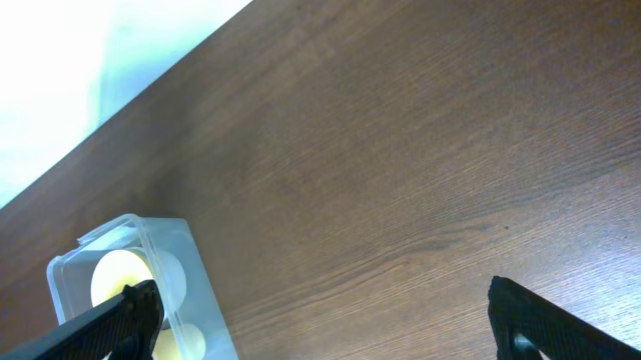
Depth of pixel 96,311 from the viewer? Answer in cm. No need to be exact.
Answer: 7 centimeters
Depth of pixel 501,265 from the viewer? Answer in cm. No need to be exact.
Answer: 34 centimeters
Depth of pixel 18,327 from the viewer? Answer in cm. No need to be exact.
Answer: 62 centimeters
Depth of pixel 382,130 from the viewer? Answer in cm. No need to be exact.
Answer: 40 centimeters
Depth of pixel 39,34 from the viewer? Answer in cm. No need to be exact.
Answer: 38 centimeters
Depth of pixel 295,206 from the viewer? Answer in cm. No need to be exact.
Answer: 43 centimeters
How much distance separates the camera from pixel 580,274? Answer in cm. No need to be exact.
Answer: 32 centimeters
Say how far pixel 18,327 is from pixel 382,130. Answer in cm. No need to be exact.
Answer: 77 centimeters
